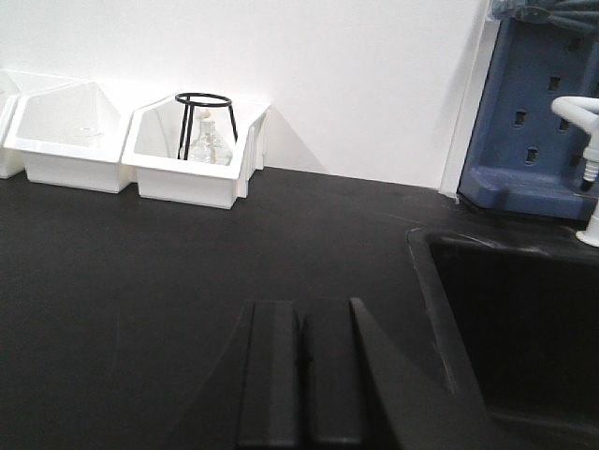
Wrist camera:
the point at (387, 342) depth (from camera):
0.096 meters.
distance from camera to the point at (75, 258):
0.479 meters.
the point at (296, 283) or the point at (294, 409) farther away:
The point at (296, 283).
3D dist the point at (387, 35) to the point at (296, 283):
0.452 meters.
the point at (198, 242) z-depth:
0.539 meters.
the point at (387, 35) depth:
0.729 meters.
depth of the point at (116, 283):
0.445 meters.
